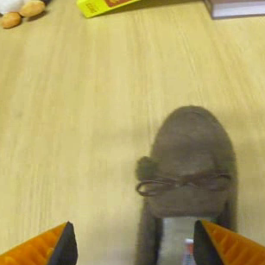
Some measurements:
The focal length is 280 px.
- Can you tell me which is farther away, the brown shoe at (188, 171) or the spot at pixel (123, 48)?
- Farther: the spot at pixel (123, 48)
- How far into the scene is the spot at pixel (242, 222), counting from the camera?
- It's roughly 25.7 cm from the lens.
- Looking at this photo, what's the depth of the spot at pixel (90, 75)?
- That's 39.4 cm.
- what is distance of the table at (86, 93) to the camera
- It's about 37.9 cm away.
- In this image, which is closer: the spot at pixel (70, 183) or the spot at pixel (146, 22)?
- The spot at pixel (70, 183) is closer.
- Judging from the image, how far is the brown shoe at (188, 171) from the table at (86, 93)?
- About 21.6 cm.
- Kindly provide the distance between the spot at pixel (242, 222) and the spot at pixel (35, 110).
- 30.9 cm or so.
